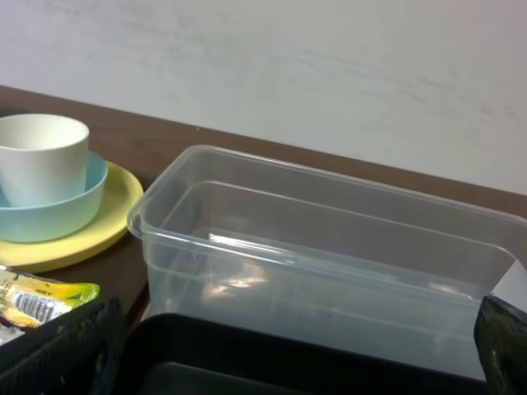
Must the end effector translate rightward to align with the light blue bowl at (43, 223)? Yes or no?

No

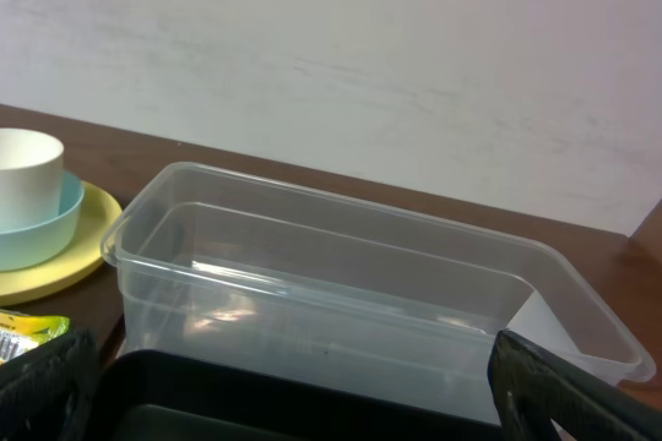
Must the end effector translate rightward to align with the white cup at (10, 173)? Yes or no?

No

